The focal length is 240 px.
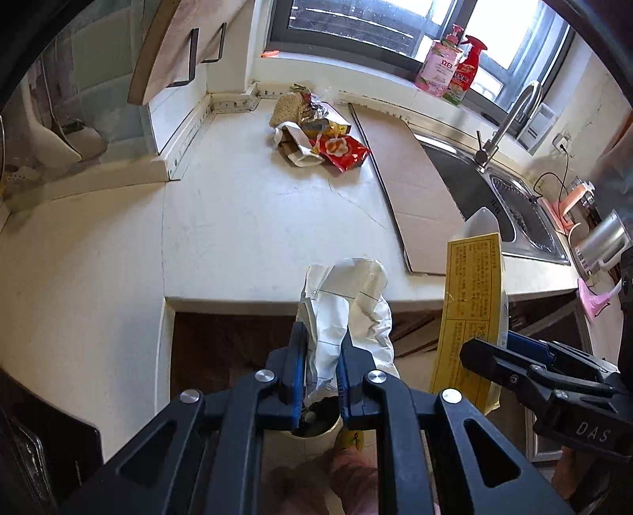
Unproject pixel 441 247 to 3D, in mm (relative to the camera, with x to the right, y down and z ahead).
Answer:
(187, -30, 328)

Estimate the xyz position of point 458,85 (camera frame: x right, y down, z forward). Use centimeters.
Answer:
(44.9, -56.8, 50.4)

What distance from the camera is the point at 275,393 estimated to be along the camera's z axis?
0.076 meters

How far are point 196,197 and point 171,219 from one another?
0.049 metres

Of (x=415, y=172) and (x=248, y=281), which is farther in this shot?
(x=415, y=172)

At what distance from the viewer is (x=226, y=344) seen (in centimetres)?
49.9

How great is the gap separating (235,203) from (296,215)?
0.083 metres

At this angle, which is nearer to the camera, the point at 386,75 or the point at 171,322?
the point at 171,322

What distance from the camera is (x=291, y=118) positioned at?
386 mm

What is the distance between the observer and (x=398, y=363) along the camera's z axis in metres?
0.998

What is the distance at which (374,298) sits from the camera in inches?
4.81

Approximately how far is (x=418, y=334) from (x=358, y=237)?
37.5 centimetres

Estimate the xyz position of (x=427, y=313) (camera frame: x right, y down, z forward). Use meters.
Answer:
(0.169, 0.070, 0.338)

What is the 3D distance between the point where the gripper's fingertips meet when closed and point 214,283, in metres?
0.155

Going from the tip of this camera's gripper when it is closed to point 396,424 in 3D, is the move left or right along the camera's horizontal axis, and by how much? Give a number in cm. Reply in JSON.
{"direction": "right", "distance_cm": 2.4}

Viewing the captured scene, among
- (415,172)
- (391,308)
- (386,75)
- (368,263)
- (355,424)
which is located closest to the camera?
(355,424)

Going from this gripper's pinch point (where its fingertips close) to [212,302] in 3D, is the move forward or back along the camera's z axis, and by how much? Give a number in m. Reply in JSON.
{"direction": "forward", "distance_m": 0.105}

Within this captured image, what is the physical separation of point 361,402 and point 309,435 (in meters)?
0.722

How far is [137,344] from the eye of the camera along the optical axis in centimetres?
19.1

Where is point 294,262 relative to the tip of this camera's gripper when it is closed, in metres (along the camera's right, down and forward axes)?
(-0.023, -0.040, 0.144)

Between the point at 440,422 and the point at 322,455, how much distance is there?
0.978 metres

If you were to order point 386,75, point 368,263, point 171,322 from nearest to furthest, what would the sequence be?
1. point 368,263
2. point 171,322
3. point 386,75

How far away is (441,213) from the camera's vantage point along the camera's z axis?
0.374 meters

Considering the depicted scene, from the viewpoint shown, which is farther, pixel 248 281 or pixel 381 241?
pixel 381 241

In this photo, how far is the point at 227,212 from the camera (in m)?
0.293

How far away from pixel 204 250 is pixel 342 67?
567 mm

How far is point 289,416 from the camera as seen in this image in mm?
67
